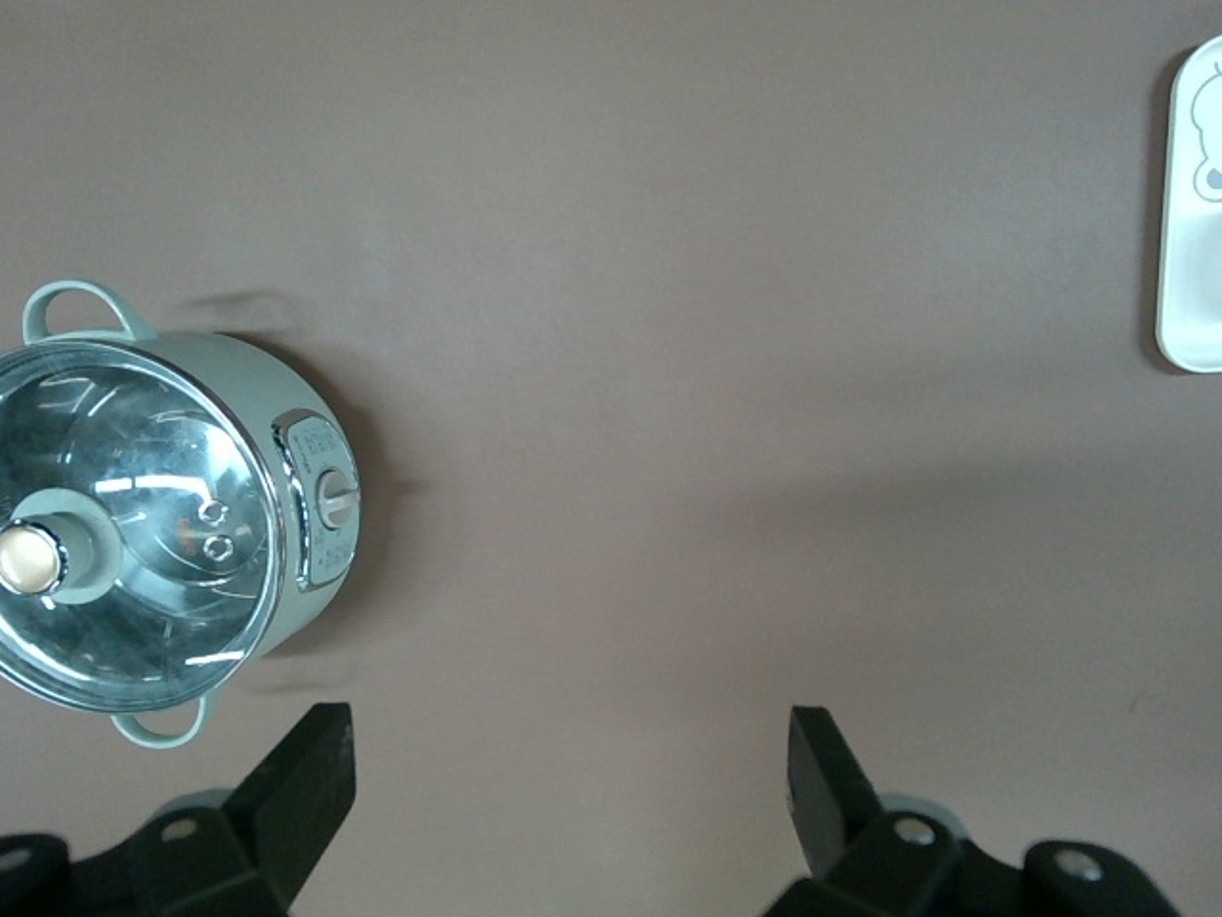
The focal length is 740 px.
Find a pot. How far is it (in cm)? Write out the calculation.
Position in the image: (180, 486)
Edges: (80, 706), (224, 336)
Apparent size = √((224 − 80)² + (706 − 336)²) = 397 px
True size ≈ 26.3 cm
Distance = focal length × true size / apparent size = 740 × 26.3 / 397 = 49.0 cm
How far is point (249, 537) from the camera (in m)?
0.498
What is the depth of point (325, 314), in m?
0.565
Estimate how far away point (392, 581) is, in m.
0.598
